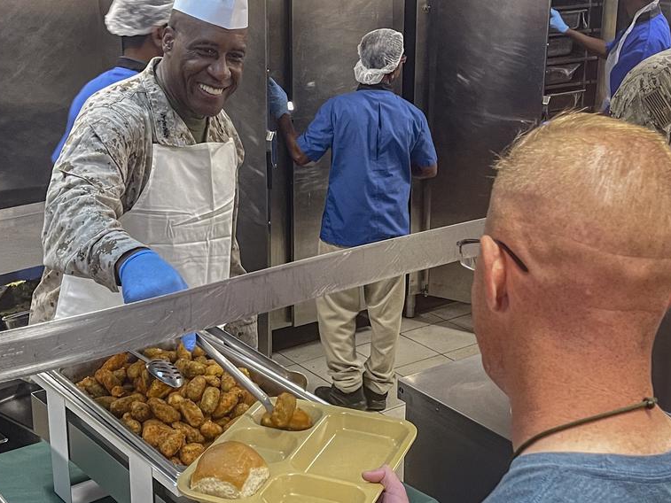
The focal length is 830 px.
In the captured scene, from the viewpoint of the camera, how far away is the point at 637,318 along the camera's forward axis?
2.98 ft

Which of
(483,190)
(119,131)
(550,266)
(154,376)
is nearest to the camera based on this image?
(550,266)

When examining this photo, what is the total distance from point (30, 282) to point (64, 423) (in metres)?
1.65

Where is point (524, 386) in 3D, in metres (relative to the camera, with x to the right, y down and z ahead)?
(0.21, 0.15, 0.94)

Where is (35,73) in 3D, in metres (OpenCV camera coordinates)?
(-1.29, -0.76, 3.55)

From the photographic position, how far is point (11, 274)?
8.82 feet

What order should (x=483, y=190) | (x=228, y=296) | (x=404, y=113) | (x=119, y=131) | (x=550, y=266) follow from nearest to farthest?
1. (x=550, y=266)
2. (x=228, y=296)
3. (x=119, y=131)
4. (x=404, y=113)
5. (x=483, y=190)

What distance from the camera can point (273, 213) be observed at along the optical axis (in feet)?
13.8

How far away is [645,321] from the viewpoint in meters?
0.91

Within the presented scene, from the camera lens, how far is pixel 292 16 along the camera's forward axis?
3978mm

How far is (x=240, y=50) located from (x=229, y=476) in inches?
55.2

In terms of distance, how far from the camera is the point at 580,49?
4505 millimetres

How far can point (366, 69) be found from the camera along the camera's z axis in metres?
3.87

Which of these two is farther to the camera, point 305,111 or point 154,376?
point 305,111

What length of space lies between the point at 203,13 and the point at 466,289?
2910 millimetres

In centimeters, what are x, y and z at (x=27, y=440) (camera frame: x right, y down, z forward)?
(-89, 55, 240)

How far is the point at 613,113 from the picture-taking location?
3038 millimetres

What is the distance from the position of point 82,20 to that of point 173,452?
8.90 feet

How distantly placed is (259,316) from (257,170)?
71 cm

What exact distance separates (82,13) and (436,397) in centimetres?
265

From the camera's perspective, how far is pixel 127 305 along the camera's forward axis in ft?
3.68

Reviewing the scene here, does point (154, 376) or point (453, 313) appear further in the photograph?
point (453, 313)

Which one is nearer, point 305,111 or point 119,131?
point 119,131
